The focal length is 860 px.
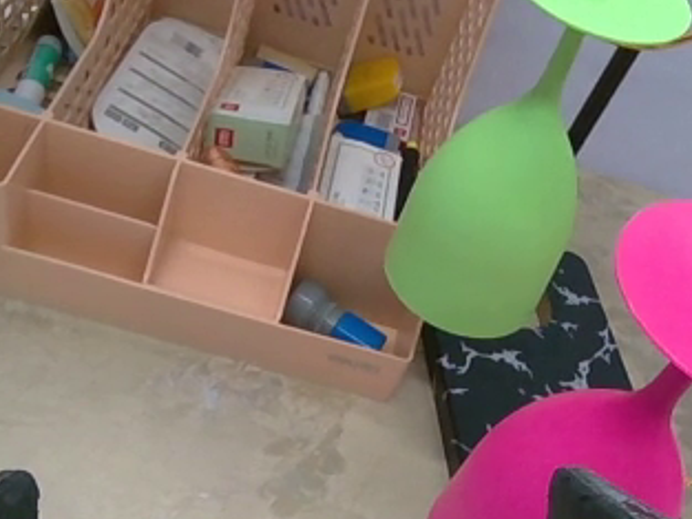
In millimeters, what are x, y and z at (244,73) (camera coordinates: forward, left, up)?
(651, 75, 136)

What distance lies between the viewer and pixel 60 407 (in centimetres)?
47.1

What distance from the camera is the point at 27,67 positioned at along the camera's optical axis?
0.64m

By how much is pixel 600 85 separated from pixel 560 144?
16.5 centimetres

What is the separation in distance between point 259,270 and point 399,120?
22.6 cm

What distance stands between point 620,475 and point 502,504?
0.138ft

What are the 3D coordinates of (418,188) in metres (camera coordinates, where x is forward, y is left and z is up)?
(0.418, -0.035, 0.033)

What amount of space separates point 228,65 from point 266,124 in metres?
0.07

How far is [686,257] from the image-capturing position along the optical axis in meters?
0.24

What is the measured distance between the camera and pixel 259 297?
1.771 ft

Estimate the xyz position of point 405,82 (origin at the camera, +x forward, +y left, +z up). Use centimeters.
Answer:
(73.9, -5.0, 14.7)

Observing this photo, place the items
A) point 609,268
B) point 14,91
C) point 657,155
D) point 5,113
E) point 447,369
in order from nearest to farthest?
point 5,113, point 447,369, point 14,91, point 609,268, point 657,155

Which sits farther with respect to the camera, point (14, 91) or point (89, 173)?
point (14, 91)

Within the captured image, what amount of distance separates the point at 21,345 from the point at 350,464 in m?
0.20

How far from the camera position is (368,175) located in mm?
622

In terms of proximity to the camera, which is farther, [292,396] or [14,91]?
[14,91]

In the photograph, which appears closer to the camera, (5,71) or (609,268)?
(5,71)

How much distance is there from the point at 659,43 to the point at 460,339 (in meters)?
0.28

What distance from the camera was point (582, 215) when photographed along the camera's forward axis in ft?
2.42

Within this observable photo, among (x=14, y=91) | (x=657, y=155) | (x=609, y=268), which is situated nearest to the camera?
(x=14, y=91)

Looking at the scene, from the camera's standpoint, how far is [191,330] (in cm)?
51.2

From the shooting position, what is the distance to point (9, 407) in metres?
0.46

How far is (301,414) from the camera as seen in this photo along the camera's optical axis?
1.678ft
